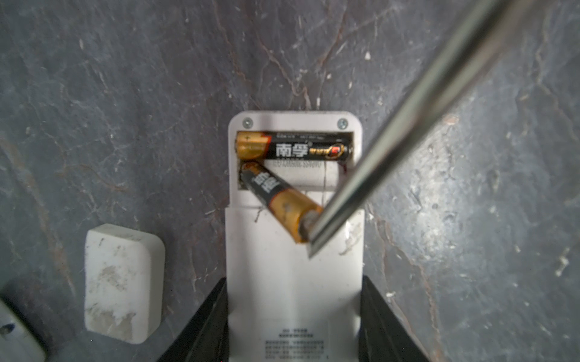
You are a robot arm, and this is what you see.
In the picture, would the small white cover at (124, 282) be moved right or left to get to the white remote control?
right
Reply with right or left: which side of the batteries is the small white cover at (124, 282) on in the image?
left
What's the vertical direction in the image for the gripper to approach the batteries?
up
